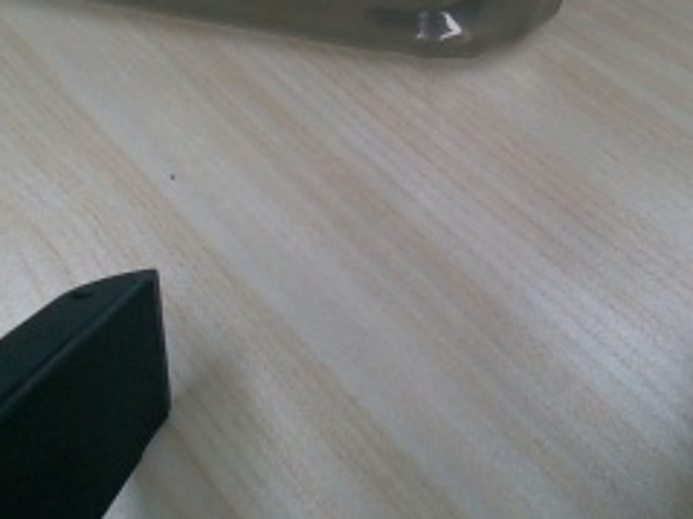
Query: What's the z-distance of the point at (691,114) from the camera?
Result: roughly 11.7 centimeters
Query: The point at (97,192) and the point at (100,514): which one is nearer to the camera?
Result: the point at (100,514)
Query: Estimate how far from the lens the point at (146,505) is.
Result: roughly 9.4 centimeters
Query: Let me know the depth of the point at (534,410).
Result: roughly 9.5 centimeters
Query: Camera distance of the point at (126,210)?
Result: roughly 11.6 centimeters
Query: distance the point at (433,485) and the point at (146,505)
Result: roughly 4.2 centimeters
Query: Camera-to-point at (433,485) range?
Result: roughly 9.2 centimeters
